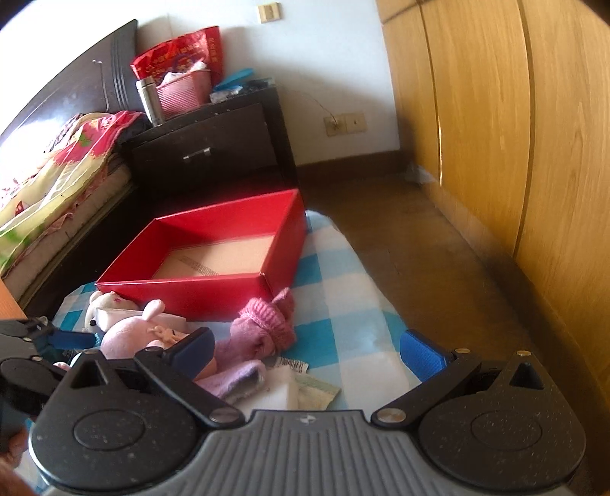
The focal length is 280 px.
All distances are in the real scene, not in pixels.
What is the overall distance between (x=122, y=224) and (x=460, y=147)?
0.992 m

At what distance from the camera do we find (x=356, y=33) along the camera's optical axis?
2.764ft

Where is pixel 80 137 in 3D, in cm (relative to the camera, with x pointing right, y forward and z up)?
(-80.8, 69.3, 45.5)

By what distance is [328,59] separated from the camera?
925 millimetres

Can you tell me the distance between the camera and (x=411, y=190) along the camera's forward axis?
1.044 m

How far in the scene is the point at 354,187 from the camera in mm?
1147

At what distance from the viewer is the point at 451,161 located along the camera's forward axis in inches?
27.17

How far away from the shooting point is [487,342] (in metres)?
0.482

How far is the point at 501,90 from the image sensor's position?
363 mm

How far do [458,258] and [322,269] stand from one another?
20.44 inches

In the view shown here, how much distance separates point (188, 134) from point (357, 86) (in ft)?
2.322

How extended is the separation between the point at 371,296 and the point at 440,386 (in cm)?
24.4

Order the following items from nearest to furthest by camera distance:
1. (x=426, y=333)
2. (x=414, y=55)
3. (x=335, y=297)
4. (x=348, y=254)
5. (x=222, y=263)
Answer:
(x=335, y=297) < (x=348, y=254) < (x=222, y=263) < (x=426, y=333) < (x=414, y=55)

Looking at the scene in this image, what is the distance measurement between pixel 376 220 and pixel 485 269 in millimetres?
397

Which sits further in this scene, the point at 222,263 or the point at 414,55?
the point at 414,55

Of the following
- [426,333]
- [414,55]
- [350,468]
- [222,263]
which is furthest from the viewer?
[414,55]

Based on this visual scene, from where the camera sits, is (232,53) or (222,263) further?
(232,53)

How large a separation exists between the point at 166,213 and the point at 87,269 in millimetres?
375

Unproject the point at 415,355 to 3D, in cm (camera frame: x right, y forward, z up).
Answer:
(4.6, 11.0, -3.8)

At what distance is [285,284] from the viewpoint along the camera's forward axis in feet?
1.062

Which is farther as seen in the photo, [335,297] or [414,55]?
[414,55]

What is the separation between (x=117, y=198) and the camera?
74.4 cm

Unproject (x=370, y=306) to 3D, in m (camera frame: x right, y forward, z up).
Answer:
(0.067, 0.295, -0.043)
